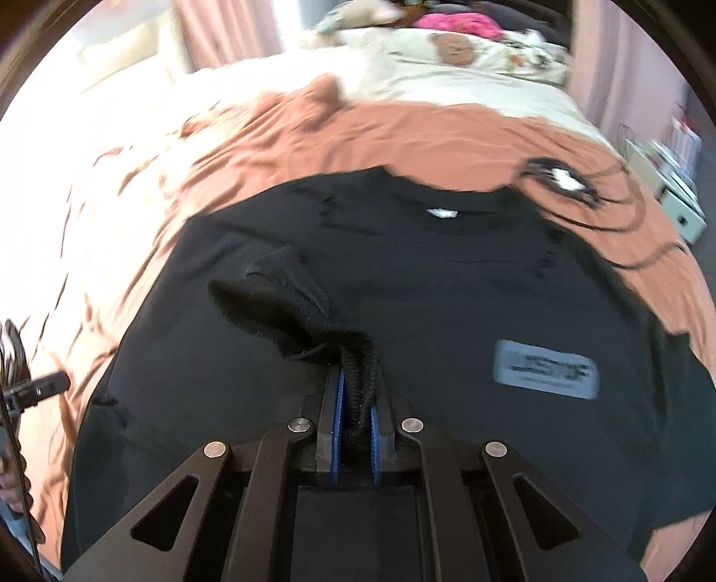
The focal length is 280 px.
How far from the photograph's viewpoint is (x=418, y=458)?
0.069 meters

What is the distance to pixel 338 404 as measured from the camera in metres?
0.092

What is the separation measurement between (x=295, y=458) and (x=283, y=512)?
0.021 m

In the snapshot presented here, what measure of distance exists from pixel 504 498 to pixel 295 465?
2.21 inches

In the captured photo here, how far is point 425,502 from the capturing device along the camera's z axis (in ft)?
0.169

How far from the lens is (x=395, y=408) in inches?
3.59

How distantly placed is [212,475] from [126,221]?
63.5cm

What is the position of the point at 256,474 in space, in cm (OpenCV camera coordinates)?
(-2.4, 4.4, 5.8)

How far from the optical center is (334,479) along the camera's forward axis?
2.60 inches

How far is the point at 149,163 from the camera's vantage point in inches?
21.88

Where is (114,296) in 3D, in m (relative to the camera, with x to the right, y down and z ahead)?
(-0.408, -0.005, 0.351)

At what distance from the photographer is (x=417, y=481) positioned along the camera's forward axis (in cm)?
6.7

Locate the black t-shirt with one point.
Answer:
(403,277)

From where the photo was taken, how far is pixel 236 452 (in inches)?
2.75

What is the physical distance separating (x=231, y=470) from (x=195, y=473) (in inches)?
0.42
